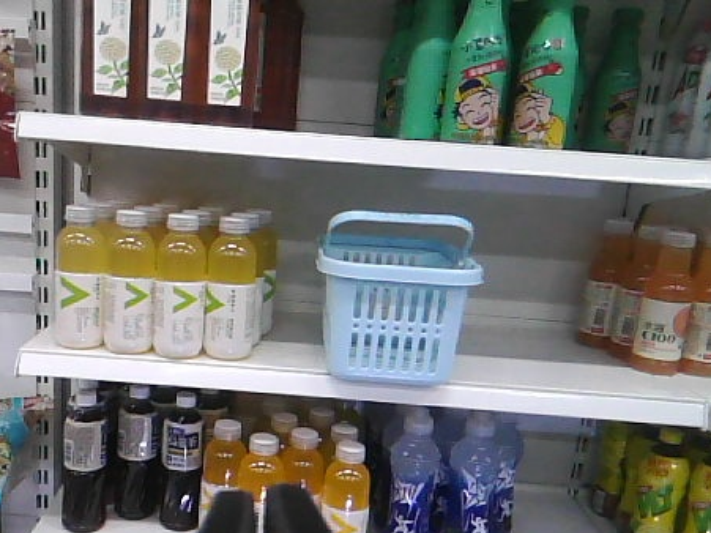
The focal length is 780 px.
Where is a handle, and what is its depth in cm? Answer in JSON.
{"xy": [413, 219], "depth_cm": 91.0}
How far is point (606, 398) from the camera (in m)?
0.98
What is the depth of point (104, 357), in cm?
99.9
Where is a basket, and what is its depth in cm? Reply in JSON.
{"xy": [396, 290], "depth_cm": 92.2}
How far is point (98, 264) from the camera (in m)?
0.99
